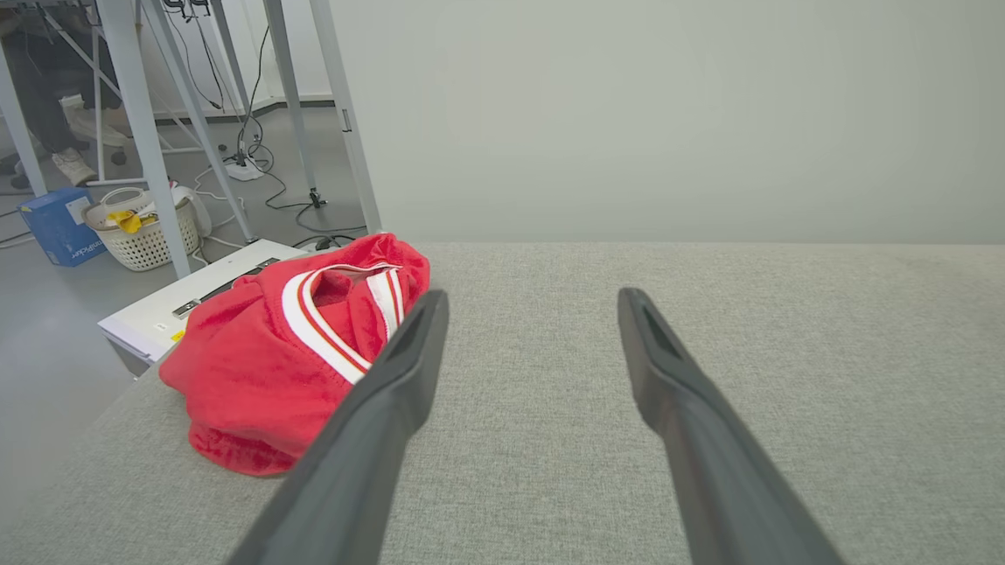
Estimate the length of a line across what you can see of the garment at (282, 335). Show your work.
Actual size ≈ 16.8 cm
Endpoints: (196, 448), (354, 242)
Size in pixels = sqrt((354 - 196)^2 + (448 - 242)^2) = 260 px
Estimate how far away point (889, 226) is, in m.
0.590
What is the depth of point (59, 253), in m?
1.078
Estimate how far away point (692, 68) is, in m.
0.517
